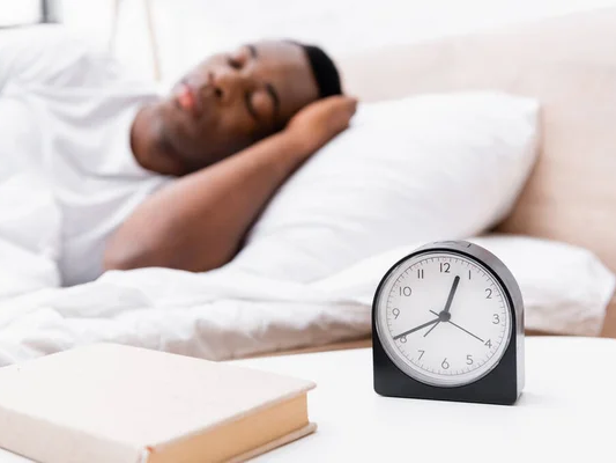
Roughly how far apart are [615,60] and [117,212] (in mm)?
861

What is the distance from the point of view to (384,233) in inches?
46.7

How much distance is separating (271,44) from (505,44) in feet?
1.39

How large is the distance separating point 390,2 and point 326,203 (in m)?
0.78

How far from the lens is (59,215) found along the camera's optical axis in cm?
134

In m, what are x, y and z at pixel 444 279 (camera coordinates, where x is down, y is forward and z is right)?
(0.03, 0.58, 0.10)

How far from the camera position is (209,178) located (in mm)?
1325

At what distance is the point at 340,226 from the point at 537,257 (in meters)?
0.28

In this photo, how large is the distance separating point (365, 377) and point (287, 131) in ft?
2.80

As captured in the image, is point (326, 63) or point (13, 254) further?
point (326, 63)

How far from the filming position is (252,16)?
2201 millimetres

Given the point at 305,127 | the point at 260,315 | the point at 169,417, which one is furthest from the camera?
the point at 305,127

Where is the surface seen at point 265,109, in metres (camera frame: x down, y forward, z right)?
(-0.22, 1.46, -0.08)

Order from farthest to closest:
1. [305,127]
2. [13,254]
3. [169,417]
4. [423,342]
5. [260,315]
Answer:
1. [305,127]
2. [13,254]
3. [260,315]
4. [423,342]
5. [169,417]

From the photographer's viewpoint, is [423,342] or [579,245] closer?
[423,342]

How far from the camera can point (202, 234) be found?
124 centimetres

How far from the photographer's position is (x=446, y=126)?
4.31 ft

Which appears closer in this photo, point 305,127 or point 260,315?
point 260,315

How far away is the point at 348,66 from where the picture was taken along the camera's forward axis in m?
1.75

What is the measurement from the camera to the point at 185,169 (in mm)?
1472

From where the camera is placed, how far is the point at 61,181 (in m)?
1.44

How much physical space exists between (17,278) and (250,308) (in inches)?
15.2

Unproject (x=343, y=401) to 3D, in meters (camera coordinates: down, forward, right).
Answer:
(0.12, 0.58, 0.03)
